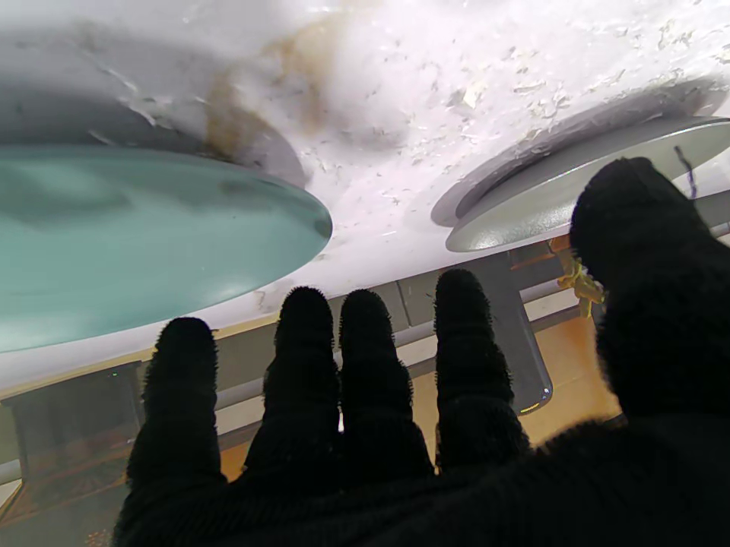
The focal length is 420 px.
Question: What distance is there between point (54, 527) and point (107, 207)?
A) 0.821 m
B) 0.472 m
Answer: B

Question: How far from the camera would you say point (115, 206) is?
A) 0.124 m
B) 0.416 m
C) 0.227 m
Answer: A

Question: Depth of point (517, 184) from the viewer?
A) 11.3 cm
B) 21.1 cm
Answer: B

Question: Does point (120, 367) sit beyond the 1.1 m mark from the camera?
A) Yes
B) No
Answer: B

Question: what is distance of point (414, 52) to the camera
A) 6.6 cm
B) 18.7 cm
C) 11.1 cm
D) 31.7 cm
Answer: C

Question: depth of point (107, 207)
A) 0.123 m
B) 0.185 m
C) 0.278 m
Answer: A

